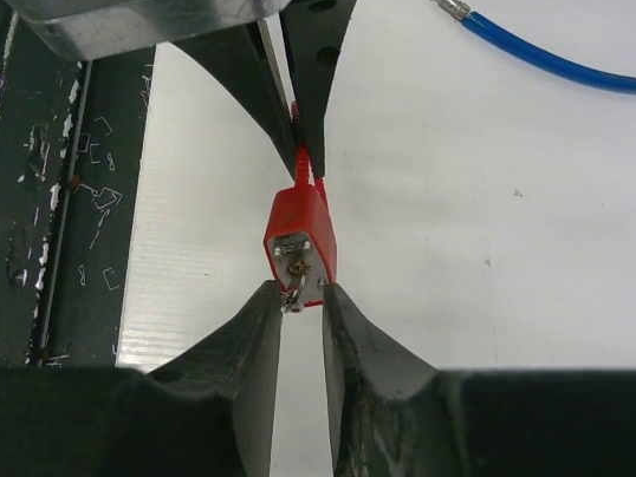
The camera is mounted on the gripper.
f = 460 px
Which one is more in the foreground, point x=319, y=254 or point x=150, y=241?
(A) point x=319, y=254 (B) point x=150, y=241
Answer:
A
Which one is more in the foreground, point x=206, y=215 or point x=604, y=151?
(A) point x=206, y=215 (B) point x=604, y=151
Answer:
A
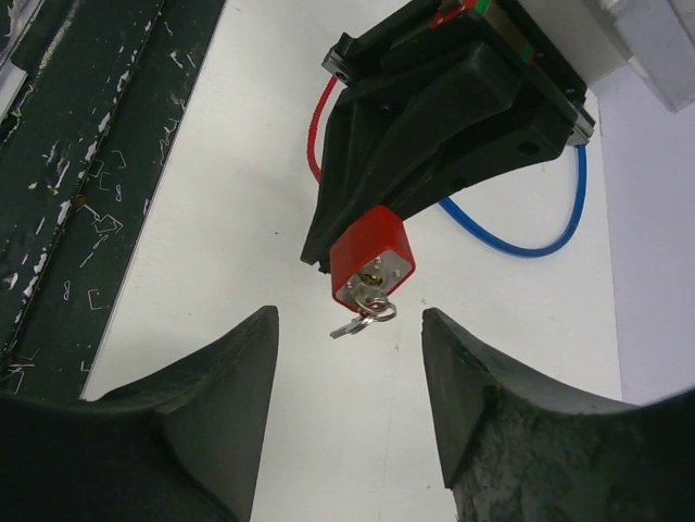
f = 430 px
Which one is more in the foreground, point x=350, y=317 or point x=476, y=54?
(A) point x=476, y=54 (B) point x=350, y=317
Answer:
A
Which one is more in the foreground, point x=568, y=260 or point x=392, y=370?
(A) point x=392, y=370 (B) point x=568, y=260
Answer:
A
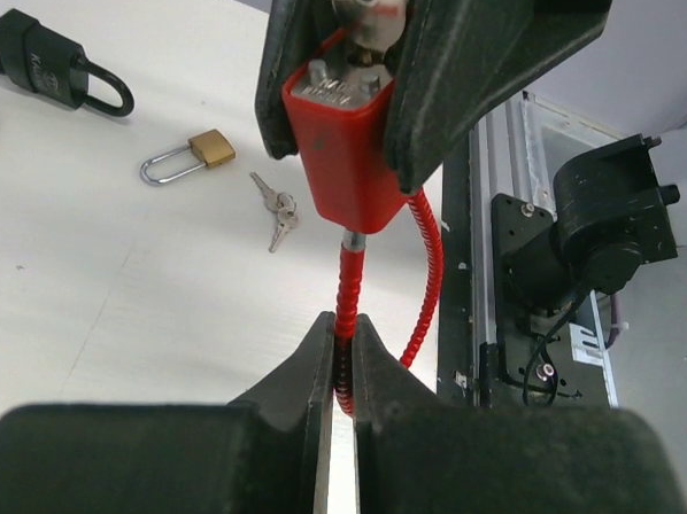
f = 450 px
Which one is more in the foreground, point x=666, y=142 or point x=507, y=391?
(A) point x=507, y=391 (B) point x=666, y=142
Answer:
B
Which one is more in the foreground, point x=272, y=509 or point x=470, y=400?
(A) point x=470, y=400 (B) point x=272, y=509
Answer:
B
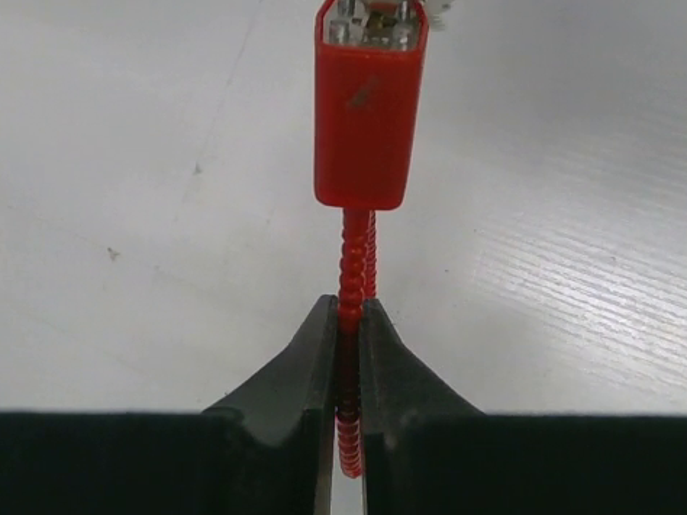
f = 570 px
Which one is more in the foreground, point x=21, y=76 or point x=516, y=258?
(A) point x=516, y=258 (B) point x=21, y=76
Answer:
A
Which one is more in the foreground, point x=147, y=250 or point x=6, y=47?
(A) point x=147, y=250 (B) point x=6, y=47
Answer:
A
